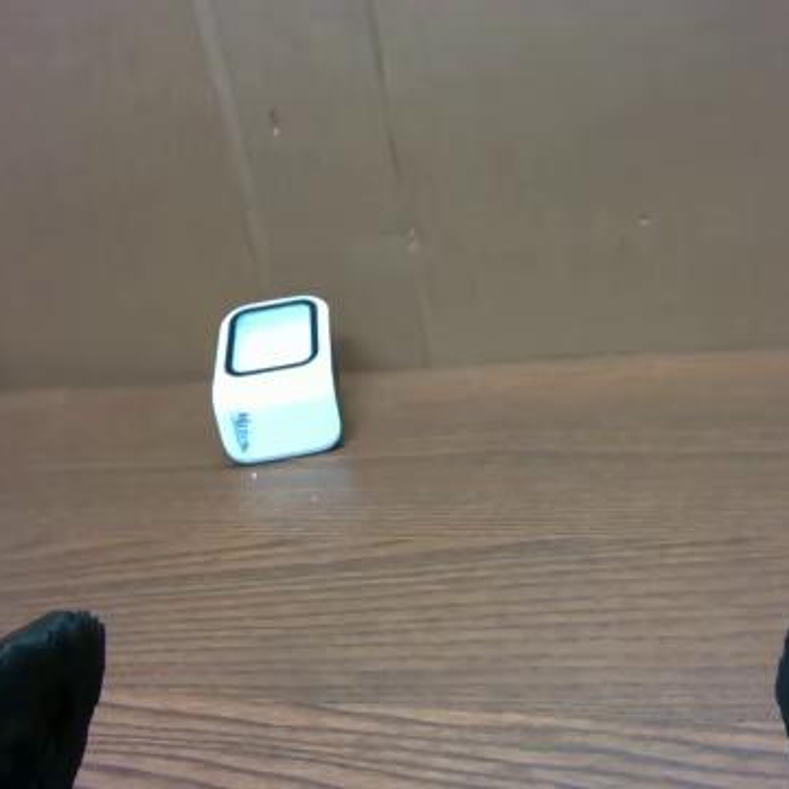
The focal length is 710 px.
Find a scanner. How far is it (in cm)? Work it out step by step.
Location: (277, 378)
Edge pixels: (213, 388), (335, 373)
Apparent size = √((335 − 213)² + (388 − 373)²) = 123 px
Real size ≈ 8.9 cm
Depth = focal length × real size ÷ apparent size = 710 × 8.9 ÷ 123 = 51.4 cm
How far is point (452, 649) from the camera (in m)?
0.345
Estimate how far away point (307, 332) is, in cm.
55.7
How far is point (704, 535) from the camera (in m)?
0.393
